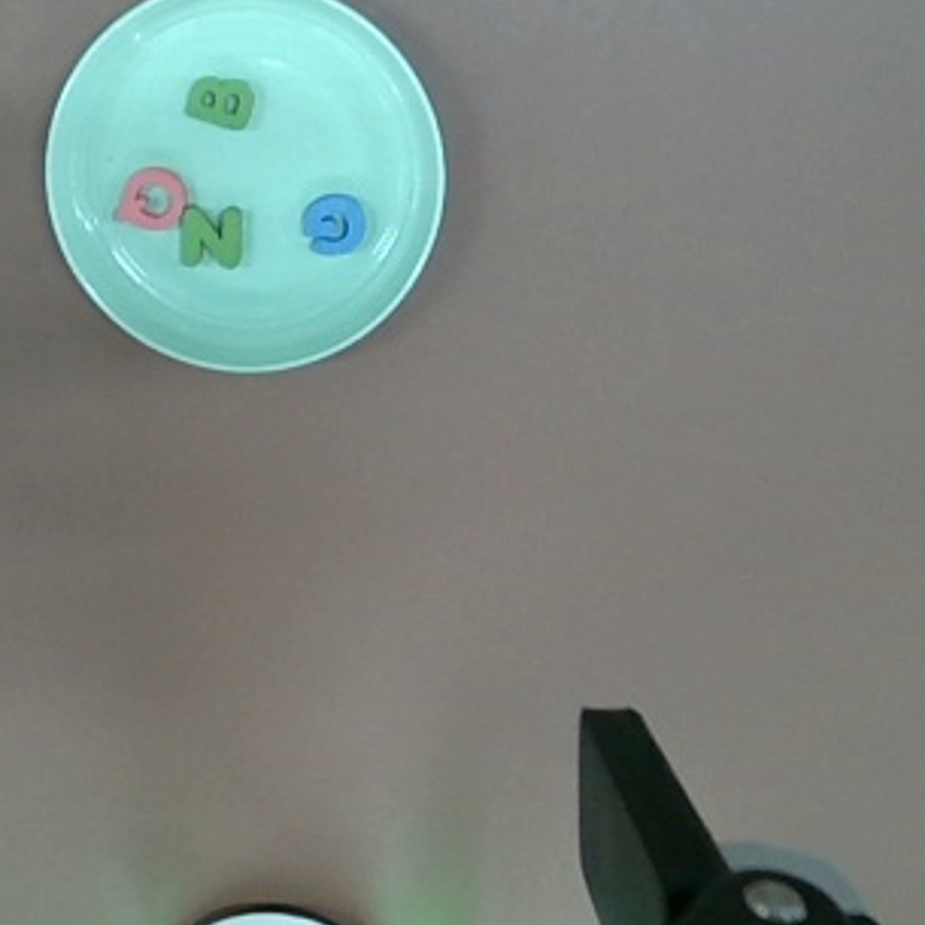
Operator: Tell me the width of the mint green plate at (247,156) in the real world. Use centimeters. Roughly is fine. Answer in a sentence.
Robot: The physical width of the mint green plate at (247,156) comes out to 20 centimeters.
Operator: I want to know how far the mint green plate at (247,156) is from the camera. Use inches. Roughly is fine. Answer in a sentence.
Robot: The depth of the mint green plate at (247,156) is 24 inches.
